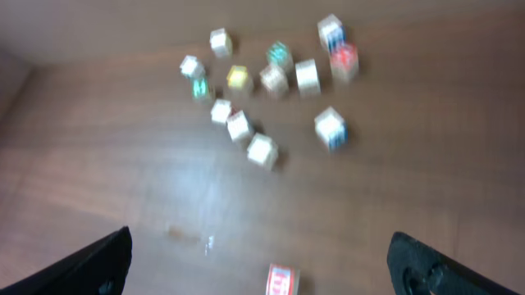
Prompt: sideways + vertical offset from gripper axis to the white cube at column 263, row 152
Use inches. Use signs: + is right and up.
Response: (0.1, -3.7)

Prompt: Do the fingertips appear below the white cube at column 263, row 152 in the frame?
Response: yes

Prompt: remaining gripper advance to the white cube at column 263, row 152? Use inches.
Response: 10.6

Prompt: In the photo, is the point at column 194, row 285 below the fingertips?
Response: yes

